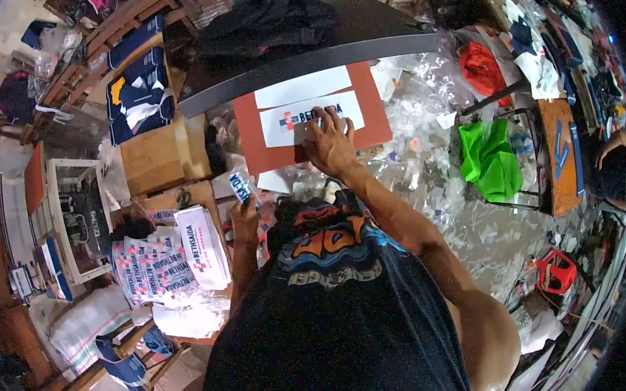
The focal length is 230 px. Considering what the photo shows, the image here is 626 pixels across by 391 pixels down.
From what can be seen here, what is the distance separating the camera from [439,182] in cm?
136.9

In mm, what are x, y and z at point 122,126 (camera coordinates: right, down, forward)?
(-896, -327, 767)

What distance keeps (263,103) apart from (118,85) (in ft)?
2.833

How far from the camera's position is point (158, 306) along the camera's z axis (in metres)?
0.732

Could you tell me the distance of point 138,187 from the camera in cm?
83.0

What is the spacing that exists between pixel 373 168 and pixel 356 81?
2.859 ft

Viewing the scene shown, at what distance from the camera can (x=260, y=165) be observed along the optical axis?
0.571 meters

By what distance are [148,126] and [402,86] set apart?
147.1 centimetres

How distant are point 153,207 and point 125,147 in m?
0.426

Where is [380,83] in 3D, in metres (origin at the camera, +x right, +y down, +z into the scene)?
(0.463, -0.741, 1.343)

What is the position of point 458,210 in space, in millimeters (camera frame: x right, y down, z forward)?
(1025, 109, 1362)

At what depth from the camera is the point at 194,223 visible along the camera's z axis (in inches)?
25.37

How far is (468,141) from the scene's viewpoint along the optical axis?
3.993 feet

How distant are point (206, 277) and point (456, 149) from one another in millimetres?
1651

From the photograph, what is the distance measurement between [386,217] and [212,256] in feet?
1.718

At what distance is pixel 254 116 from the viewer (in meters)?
0.554

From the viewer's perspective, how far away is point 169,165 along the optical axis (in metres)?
0.834

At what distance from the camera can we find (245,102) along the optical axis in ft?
1.816
